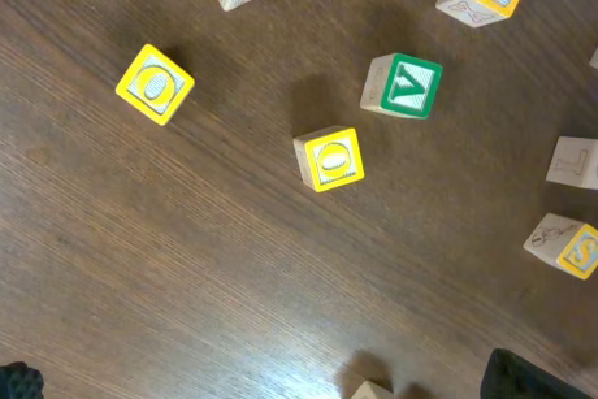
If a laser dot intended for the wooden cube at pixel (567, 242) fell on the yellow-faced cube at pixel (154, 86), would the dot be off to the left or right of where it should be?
left
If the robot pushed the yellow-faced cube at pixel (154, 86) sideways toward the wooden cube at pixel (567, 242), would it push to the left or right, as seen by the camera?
right
